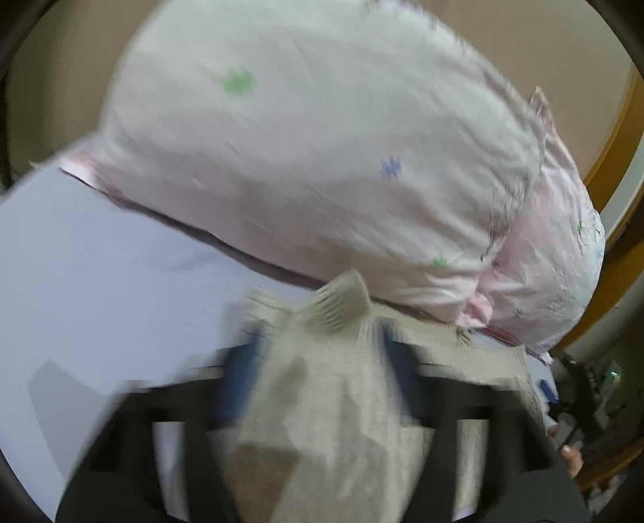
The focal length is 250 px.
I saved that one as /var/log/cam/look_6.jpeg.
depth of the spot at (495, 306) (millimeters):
314
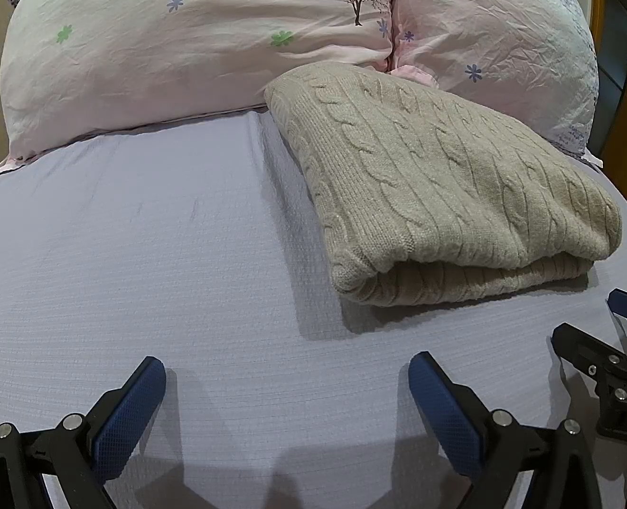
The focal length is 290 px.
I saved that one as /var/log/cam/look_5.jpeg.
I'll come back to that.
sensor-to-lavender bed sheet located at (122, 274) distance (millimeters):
158
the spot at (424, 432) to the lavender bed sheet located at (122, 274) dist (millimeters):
198
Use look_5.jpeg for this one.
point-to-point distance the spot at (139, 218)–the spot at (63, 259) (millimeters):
72
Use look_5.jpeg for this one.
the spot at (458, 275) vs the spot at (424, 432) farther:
spot at (458, 275)
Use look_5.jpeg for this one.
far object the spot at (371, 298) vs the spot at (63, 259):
spot at (63, 259)
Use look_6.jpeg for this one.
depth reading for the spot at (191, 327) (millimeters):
184
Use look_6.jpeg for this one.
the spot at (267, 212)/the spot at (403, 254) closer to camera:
spot at (267, 212)
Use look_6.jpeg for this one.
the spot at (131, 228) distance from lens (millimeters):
201
